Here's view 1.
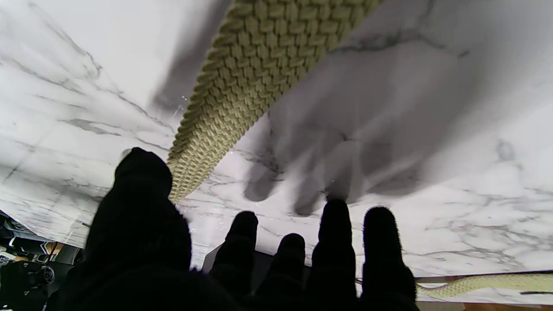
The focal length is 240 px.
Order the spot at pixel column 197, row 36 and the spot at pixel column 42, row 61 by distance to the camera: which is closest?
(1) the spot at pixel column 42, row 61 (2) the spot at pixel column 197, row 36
(2) the spot at pixel column 197, row 36
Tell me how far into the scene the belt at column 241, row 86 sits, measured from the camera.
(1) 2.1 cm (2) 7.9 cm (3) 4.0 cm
(2) 7.9 cm
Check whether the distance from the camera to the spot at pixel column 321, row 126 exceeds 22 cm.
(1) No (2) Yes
(1) No
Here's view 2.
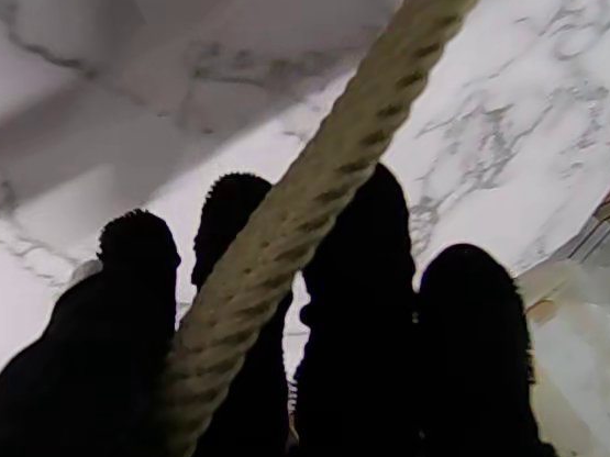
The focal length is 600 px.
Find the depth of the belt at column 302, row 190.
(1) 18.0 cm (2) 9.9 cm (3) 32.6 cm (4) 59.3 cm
(2) 9.9 cm
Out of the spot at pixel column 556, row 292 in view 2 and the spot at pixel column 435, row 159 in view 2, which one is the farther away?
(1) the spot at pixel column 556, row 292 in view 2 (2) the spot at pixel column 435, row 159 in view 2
(1) the spot at pixel column 556, row 292 in view 2
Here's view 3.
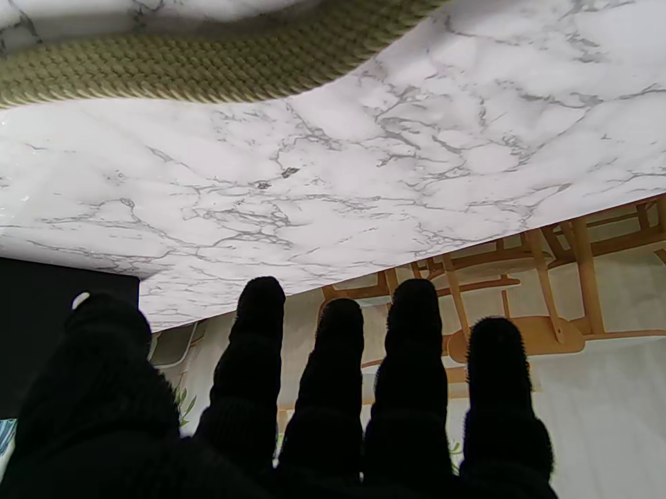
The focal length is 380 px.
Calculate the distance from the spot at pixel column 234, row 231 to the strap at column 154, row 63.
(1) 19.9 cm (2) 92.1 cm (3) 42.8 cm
(1) 19.9 cm
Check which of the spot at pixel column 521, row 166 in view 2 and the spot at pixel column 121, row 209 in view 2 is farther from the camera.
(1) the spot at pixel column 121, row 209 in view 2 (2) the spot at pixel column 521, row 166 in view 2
(2) the spot at pixel column 521, row 166 in view 2
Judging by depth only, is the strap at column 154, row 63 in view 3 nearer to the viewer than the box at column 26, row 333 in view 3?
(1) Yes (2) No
(1) Yes
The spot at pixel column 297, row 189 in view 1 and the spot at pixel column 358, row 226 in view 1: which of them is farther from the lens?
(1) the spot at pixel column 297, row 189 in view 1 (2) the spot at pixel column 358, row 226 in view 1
(2) the spot at pixel column 358, row 226 in view 1
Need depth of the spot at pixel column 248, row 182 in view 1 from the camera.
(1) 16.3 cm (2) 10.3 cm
(1) 16.3 cm
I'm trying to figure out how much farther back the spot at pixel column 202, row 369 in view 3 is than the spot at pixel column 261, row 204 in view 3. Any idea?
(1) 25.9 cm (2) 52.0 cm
(2) 52.0 cm
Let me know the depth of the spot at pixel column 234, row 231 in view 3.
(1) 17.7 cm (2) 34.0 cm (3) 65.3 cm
(2) 34.0 cm
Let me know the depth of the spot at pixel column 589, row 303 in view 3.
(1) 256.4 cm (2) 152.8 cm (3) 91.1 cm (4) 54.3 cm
(4) 54.3 cm
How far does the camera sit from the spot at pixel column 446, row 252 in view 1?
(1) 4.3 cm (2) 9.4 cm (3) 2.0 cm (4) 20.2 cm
(4) 20.2 cm
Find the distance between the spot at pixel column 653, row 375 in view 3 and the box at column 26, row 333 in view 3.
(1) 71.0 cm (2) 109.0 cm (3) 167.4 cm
(1) 71.0 cm
